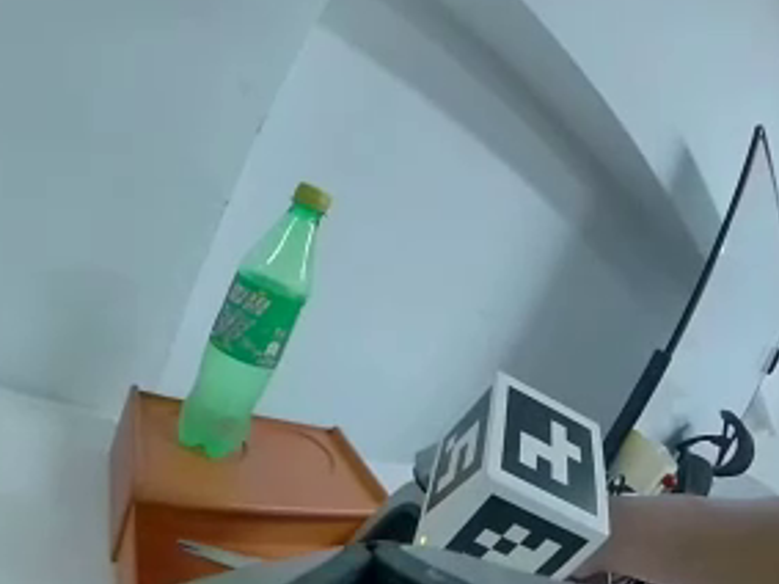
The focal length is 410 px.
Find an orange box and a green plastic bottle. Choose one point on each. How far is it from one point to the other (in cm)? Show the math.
Orange box: pixel (295, 491), depth ≈ 35.7 cm
Green plastic bottle: pixel (273, 287), depth ≈ 30.4 cm
Difference in the image plane ≈ 17.4 cm
Depth difference = 35.7 - 30.4 = 5.3 cm
Distance = sqrt(difference in the image plane^2 + depth difference^2) = sqrt(17.4^2 + 5.3^2) = 18.2 cm
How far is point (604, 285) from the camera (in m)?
1.014
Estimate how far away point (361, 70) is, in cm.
56.6
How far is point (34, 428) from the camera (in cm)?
34.4
